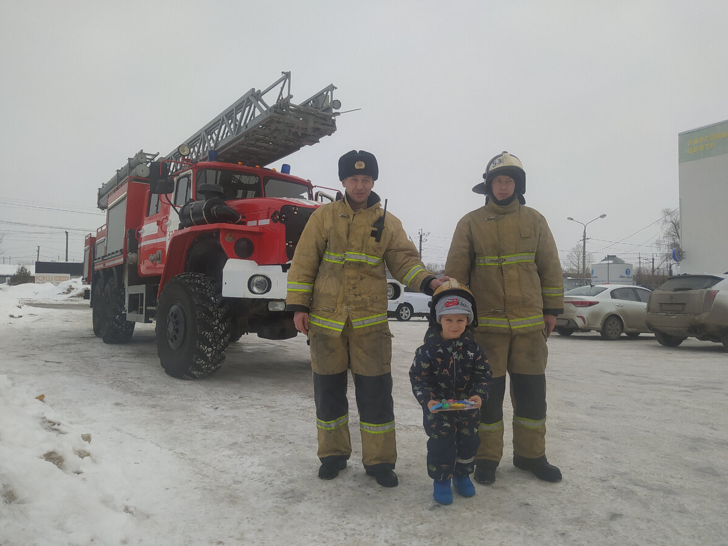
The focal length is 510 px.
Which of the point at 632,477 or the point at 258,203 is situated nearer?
the point at 632,477

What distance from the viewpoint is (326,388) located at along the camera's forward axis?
304 centimetres

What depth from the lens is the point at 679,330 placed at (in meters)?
9.51

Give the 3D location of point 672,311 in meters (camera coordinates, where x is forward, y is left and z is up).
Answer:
(9.65, -5.85, -0.72)

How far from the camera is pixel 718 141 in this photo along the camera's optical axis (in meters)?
29.6

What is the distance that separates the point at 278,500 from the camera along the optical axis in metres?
2.63

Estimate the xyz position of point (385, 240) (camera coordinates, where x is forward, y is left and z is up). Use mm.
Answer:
(3150, -132, 199)

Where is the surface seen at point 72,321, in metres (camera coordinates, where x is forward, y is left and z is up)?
(13.67, 7.80, -1.28)

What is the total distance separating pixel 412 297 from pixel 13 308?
1277 cm

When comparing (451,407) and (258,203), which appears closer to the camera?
(451,407)

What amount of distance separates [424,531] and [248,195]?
4.92 m

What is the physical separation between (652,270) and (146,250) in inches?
3146

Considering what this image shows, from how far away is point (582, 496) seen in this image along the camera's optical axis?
271cm

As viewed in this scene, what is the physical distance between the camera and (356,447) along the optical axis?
3535 mm

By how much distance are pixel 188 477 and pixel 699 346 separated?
38.2 ft

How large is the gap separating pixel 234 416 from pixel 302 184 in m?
3.73

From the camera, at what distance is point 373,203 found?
322 centimetres

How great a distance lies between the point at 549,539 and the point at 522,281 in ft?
4.59

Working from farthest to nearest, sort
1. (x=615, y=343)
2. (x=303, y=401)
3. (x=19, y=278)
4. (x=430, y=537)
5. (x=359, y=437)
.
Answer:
1. (x=19, y=278)
2. (x=615, y=343)
3. (x=303, y=401)
4. (x=359, y=437)
5. (x=430, y=537)

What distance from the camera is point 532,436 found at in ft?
9.88

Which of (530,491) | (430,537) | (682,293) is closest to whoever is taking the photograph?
(430,537)

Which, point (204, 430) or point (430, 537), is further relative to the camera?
point (204, 430)

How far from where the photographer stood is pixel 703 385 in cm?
602
